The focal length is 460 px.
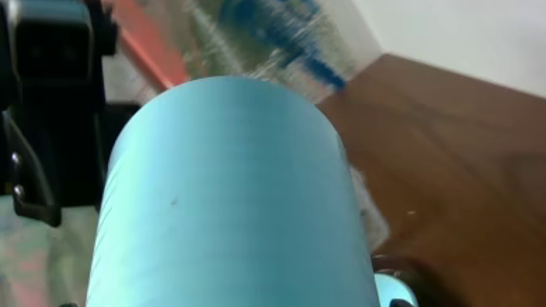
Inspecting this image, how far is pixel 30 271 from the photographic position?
1.02 m

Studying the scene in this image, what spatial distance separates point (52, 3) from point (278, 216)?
0.23 m

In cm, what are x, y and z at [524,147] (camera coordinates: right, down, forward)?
(29.8, -0.6, 56.2)

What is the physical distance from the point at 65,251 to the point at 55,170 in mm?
894

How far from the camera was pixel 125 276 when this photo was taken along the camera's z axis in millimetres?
78

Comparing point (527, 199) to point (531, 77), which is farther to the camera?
point (531, 77)

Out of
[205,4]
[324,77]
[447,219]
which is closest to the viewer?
[447,219]

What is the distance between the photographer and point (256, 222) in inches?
3.26

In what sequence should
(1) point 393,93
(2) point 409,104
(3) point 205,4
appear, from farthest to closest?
(3) point 205,4 > (1) point 393,93 > (2) point 409,104

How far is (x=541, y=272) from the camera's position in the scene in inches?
16.78

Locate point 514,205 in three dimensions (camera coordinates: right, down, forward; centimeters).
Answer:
(25.9, 5.6, 50.3)

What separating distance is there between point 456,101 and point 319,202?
2.262 ft

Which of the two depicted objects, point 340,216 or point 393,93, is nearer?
point 340,216

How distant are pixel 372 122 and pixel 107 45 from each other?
0.62 metres

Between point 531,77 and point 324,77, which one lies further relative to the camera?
point 324,77

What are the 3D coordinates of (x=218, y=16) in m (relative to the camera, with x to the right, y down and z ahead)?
(-0.117, -0.288, 0.965)

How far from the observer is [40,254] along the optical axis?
1018 millimetres

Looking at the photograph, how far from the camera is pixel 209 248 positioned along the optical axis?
7.8 cm

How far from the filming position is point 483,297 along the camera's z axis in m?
0.44

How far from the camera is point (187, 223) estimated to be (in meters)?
0.08

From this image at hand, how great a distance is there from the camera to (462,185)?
572 millimetres

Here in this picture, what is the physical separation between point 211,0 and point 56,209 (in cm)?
79.9
